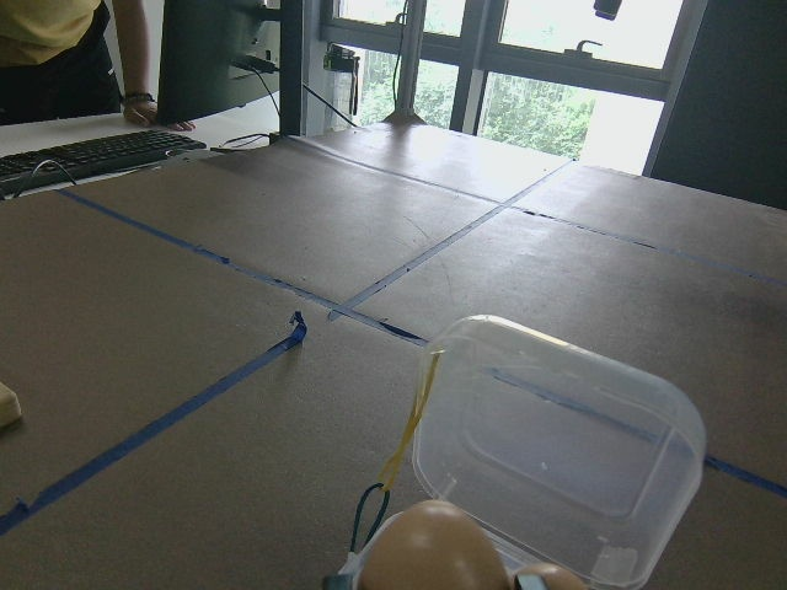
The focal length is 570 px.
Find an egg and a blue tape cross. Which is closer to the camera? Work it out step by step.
Egg: at (433, 547), depth ~ 15.4 cm
Blue tape cross: at (22, 510), depth ~ 27.7 cm
Compare the depths: 15.4 < 27.7
Answer: egg
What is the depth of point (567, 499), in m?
0.321
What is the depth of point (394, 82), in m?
1.249
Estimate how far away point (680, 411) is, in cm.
17.9
